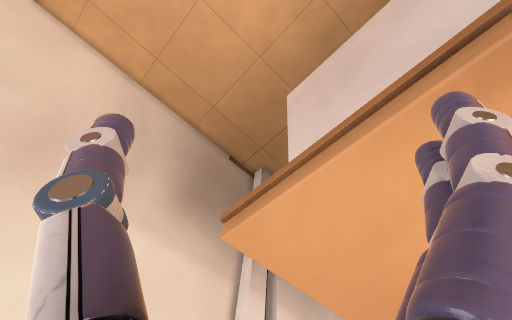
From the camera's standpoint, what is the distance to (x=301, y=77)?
127.6 cm

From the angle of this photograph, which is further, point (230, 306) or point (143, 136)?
point (143, 136)

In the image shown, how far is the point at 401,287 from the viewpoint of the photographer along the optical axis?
23.38 inches

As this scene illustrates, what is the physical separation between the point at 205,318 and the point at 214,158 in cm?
76.1

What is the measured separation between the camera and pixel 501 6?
1.099ft

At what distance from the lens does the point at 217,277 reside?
1.011 m

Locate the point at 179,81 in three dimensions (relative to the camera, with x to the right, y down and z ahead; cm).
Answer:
(-36.9, -37.9, 133.4)

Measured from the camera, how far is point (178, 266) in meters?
0.926

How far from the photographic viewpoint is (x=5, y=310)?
22.83 inches

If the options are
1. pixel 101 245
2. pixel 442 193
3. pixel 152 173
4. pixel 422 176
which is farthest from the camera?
pixel 152 173

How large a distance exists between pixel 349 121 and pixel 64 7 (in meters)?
1.365

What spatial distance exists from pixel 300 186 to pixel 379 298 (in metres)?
0.376

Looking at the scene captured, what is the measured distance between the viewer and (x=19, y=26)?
104.8 cm

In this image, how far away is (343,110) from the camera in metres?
0.775

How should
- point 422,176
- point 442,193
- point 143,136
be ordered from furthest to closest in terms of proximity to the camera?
1. point 143,136
2. point 422,176
3. point 442,193

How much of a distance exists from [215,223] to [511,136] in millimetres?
1148

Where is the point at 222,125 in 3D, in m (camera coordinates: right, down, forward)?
(-0.176, -0.181, 1.451)

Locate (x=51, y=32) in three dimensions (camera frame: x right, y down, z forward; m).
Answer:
(-0.849, -0.529, 1.147)

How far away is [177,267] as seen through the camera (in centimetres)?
92.1

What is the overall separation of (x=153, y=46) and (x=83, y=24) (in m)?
0.312

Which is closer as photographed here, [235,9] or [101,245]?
[101,245]

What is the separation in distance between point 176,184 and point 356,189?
848mm

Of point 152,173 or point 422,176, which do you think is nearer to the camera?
point 422,176
